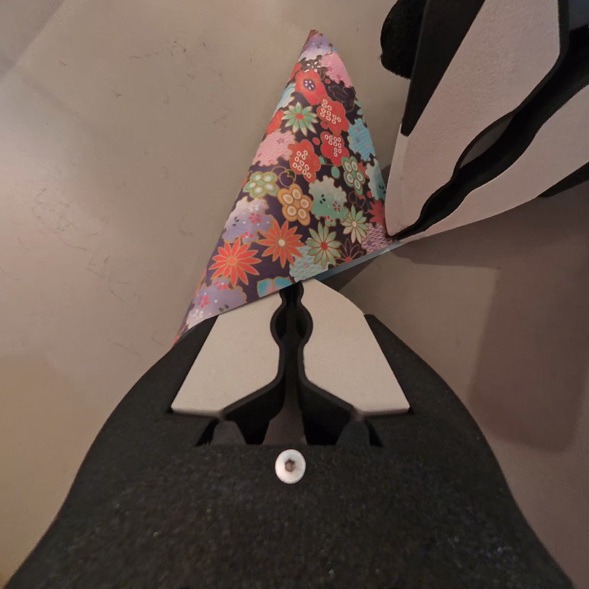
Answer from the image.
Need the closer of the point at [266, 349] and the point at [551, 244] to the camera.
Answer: The point at [266, 349].
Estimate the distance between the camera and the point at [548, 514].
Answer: 4.7in.
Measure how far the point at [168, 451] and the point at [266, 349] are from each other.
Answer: 1.4in.
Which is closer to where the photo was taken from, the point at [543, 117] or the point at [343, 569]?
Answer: The point at [343, 569].
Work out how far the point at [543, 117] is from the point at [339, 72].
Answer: 3.9in.
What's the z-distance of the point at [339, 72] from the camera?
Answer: 5.1in.
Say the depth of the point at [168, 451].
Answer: 2.2in.
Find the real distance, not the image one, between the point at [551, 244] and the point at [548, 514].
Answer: 5.3in.
